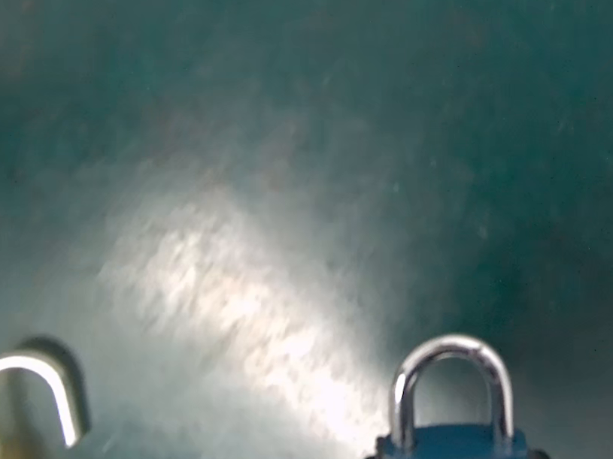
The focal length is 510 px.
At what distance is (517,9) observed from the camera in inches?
3.87

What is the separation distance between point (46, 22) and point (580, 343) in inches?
5.38

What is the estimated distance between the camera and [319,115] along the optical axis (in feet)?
0.377

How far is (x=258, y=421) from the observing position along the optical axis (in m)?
0.135

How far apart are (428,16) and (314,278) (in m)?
0.061

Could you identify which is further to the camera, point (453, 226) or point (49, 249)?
point (49, 249)

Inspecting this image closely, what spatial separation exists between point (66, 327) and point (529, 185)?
4.45 inches

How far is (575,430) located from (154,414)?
0.102 metres

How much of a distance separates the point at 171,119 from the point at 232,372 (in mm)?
57

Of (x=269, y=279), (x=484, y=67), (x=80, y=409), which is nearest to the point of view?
(x=484, y=67)

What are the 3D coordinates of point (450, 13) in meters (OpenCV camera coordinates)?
(0.031, -0.044, 0.103)

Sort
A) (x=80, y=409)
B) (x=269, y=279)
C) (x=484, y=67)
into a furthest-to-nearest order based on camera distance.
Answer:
(x=80, y=409), (x=269, y=279), (x=484, y=67)

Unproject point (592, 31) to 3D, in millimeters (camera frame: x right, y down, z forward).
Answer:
(60, -40, 95)

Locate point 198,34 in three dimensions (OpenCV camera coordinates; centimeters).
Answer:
(-2.2, -4.0, 11.9)

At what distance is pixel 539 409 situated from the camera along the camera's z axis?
0.114m

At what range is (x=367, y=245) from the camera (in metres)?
0.118

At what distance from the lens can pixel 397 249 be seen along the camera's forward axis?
0.116m

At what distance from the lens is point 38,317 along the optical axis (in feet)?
0.472

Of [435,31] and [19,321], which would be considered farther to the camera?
[19,321]

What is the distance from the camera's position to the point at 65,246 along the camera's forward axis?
0.453ft

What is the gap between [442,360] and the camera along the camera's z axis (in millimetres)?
118

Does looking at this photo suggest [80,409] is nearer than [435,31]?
No

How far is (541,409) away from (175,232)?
94 mm
